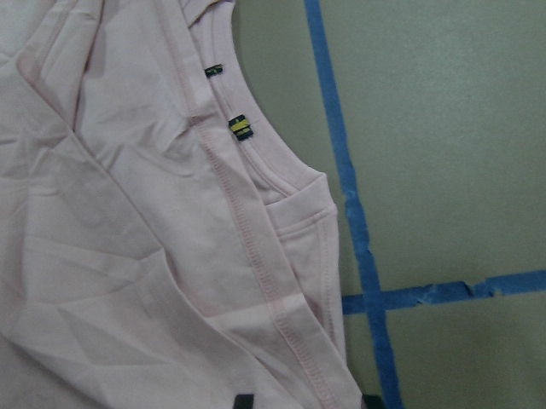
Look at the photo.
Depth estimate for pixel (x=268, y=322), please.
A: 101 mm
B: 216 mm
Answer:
B: 216 mm
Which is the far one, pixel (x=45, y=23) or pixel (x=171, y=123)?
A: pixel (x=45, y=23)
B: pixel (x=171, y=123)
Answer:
A: pixel (x=45, y=23)
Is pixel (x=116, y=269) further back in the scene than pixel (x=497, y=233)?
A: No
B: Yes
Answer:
B: Yes
